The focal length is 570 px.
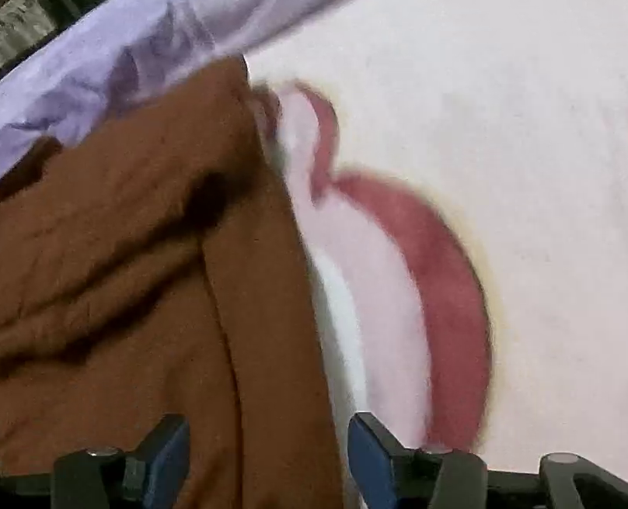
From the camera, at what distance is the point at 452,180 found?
271 millimetres

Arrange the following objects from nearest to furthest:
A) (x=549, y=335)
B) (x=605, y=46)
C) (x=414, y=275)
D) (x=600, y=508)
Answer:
1. (x=600, y=508)
2. (x=549, y=335)
3. (x=414, y=275)
4. (x=605, y=46)

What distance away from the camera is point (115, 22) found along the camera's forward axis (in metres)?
0.742

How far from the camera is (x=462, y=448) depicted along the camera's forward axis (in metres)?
0.170

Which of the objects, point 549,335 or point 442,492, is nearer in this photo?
point 442,492

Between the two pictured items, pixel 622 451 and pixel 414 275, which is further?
pixel 414 275

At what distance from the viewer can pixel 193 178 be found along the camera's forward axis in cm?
32.6

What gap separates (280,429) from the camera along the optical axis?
0.192 meters

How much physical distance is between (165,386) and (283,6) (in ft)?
1.489

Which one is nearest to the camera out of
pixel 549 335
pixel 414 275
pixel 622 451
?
pixel 622 451

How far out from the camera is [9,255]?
0.394 m

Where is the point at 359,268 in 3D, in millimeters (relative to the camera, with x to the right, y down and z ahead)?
(20, 6, 257)

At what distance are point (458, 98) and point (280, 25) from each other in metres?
0.309

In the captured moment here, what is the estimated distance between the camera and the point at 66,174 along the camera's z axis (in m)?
0.451

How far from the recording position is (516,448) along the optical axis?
0.161 m

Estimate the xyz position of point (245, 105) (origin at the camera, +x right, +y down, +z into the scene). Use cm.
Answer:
(-4.5, -10.0, 37.4)

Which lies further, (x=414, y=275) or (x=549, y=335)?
(x=414, y=275)

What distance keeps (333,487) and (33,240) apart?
31.9cm

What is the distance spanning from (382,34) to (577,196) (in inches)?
10.63

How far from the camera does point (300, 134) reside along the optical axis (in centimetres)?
38.2

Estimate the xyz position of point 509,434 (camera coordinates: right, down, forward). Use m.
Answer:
(0.061, 0.055, 0.165)

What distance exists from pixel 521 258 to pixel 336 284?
83 millimetres
